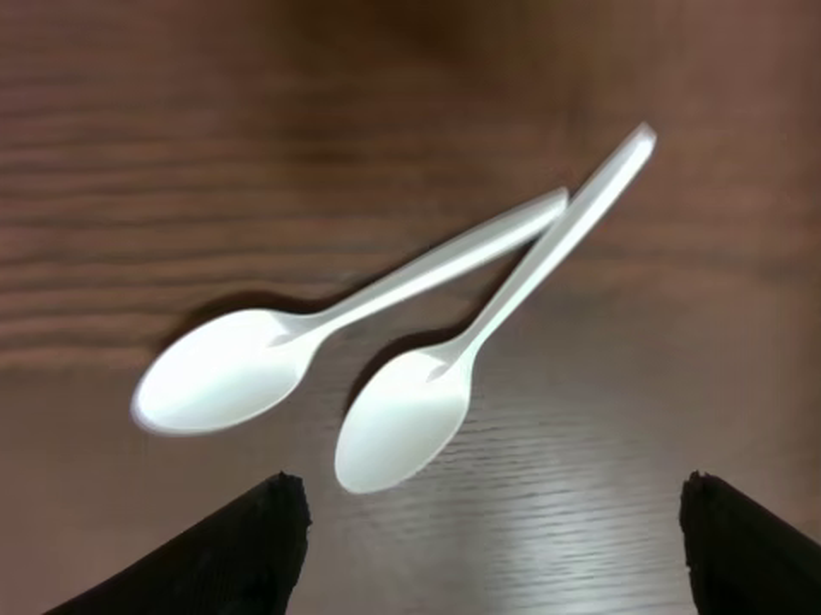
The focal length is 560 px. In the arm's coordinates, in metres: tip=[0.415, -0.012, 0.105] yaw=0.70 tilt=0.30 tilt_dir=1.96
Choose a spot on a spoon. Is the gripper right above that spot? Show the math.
Spoon: pixel (402, 424)
Spot straight below the gripper: (455, 350)
Gap right in the picture ≈ -0.019 m
Gap up in the picture ≈ -0.027 m
Picture right, in the arm's axes = (cos(yaw), sin(yaw)) = (cos(0.70), sin(0.70)) = (0.765, 0.644)
Picture up, in the arm's axes = (-sin(yaw), cos(yaw)) = (-0.644, 0.765)
Move = gap right · picture right + gap up · picture up = -0.019 · (0.765, 0.644) + (-0.027) · (-0.644, 0.765) = (0.003, -0.033) m
Goal = tip + move = (0.415, -0.012) + (0.003, -0.033) = (0.418, -0.045) m
Distance to move = √(0.003² + (-0.033)²) = 0.033 m
Lined up (within 0.02 m)? 0.033 ≥ 0.02, so no
